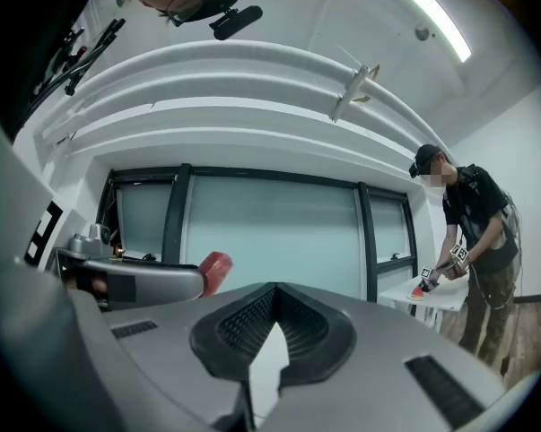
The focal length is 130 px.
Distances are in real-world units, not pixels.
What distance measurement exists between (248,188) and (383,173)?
125.5cm

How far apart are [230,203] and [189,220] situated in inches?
13.51

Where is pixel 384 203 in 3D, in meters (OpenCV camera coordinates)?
(1.376, -0.164, 1.350)

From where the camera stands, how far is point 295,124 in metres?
0.877

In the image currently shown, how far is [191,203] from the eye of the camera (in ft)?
3.274

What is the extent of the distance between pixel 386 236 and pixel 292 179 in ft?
4.116

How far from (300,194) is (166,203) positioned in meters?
1.132

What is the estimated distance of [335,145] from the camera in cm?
98.2

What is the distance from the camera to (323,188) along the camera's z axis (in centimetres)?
123.3

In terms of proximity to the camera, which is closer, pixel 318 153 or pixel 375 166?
pixel 318 153

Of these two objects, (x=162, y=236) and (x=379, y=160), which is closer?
(x=162, y=236)

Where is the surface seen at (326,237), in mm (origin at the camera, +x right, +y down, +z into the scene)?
(486, 192, 1126)

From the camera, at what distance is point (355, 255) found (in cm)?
114.0

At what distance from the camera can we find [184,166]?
967 mm

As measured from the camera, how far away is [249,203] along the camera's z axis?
3.538 ft

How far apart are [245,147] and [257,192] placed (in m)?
0.381

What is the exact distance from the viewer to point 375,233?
1227 mm

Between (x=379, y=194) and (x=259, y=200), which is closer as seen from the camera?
(x=259, y=200)

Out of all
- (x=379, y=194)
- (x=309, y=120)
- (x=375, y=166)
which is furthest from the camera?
(x=379, y=194)

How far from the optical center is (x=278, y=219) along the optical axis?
1090mm

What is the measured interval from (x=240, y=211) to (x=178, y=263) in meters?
0.609

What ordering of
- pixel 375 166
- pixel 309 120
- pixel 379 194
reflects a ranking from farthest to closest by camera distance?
pixel 379 194 > pixel 375 166 > pixel 309 120

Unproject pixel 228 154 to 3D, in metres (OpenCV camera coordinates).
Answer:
(-0.300, -0.437, 0.900)
